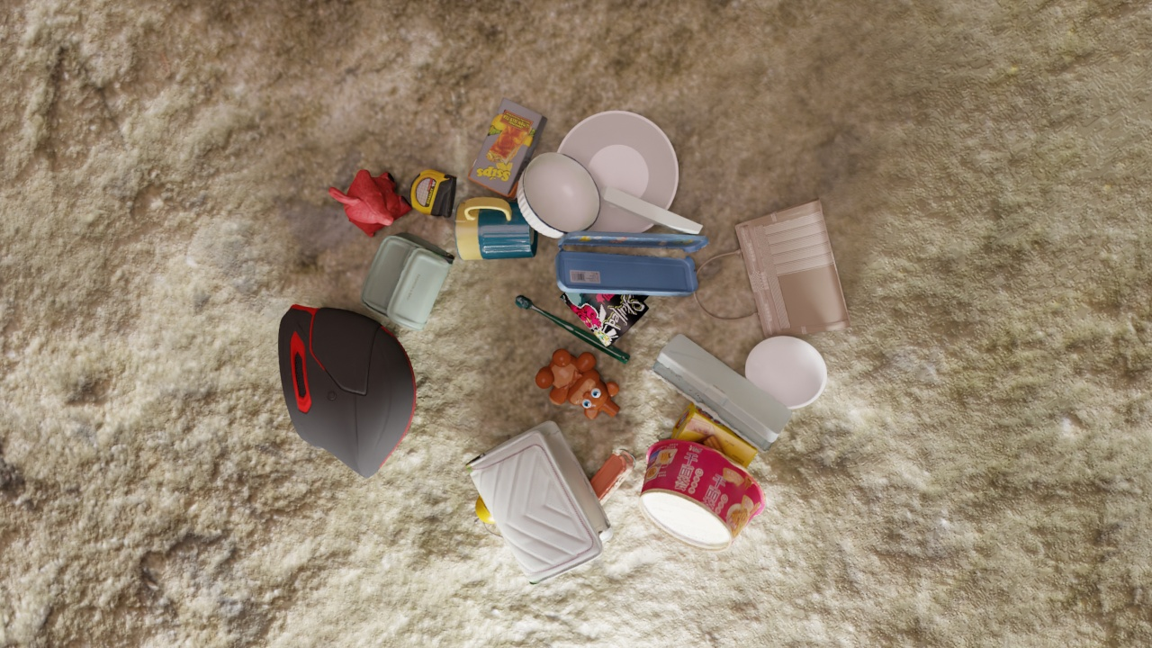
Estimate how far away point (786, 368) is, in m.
1.136
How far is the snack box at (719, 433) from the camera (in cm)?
117.0
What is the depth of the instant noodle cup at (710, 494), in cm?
113.7
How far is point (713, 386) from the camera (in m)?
1.118
